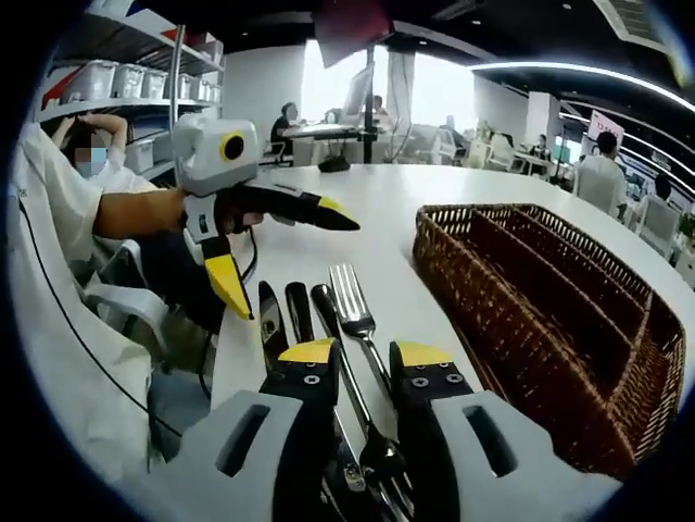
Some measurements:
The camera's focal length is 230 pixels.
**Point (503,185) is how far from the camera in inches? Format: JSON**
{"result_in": 23.9}

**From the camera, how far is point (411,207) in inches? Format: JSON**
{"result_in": 15.0}

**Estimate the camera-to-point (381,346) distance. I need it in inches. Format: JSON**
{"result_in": 5.9}

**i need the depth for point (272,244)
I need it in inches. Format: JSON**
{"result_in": 10.3}

